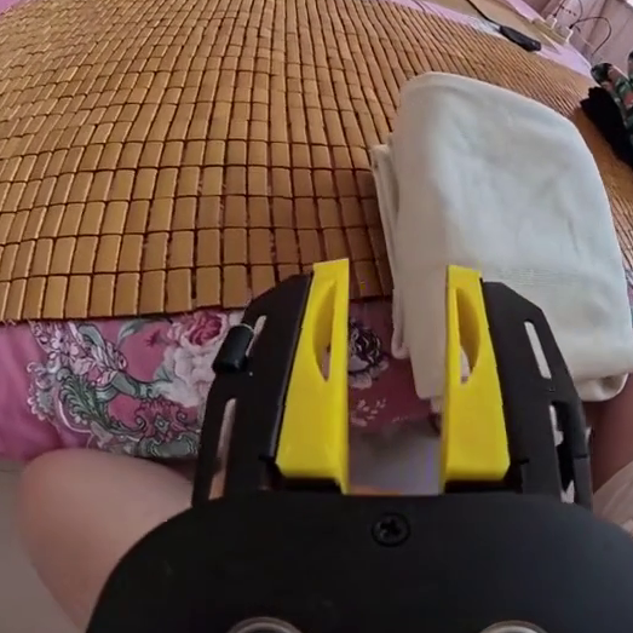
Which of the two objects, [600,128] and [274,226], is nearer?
[274,226]

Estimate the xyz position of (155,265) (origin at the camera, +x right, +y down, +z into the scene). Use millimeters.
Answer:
(-140, -39, 281)

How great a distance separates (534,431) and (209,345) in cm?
24.3

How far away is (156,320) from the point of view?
0.27 m

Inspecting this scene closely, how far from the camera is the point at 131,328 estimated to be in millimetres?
264

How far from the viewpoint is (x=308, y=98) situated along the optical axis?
1.291ft

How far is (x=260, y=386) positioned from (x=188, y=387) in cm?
19.8

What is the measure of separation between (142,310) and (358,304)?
0.18 metres

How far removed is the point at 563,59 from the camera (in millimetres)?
742

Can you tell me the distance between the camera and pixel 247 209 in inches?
12.40

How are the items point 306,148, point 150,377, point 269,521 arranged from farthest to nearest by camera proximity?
1. point 306,148
2. point 150,377
3. point 269,521

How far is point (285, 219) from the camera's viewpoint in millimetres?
318

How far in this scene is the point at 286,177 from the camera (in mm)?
334

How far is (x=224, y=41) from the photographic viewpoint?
417 mm

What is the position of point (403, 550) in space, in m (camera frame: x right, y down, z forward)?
(0.012, 0.038, 0.048)

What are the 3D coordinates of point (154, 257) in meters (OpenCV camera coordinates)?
(-0.143, -0.046, 0.283)

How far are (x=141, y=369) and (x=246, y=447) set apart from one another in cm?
21.9

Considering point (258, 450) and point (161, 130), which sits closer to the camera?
point (258, 450)

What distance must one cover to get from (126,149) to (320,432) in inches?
14.78

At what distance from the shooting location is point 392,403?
28.9 cm

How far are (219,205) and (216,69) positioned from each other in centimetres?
24.6

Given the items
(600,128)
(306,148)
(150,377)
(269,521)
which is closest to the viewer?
(269,521)

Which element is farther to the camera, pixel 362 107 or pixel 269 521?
pixel 362 107
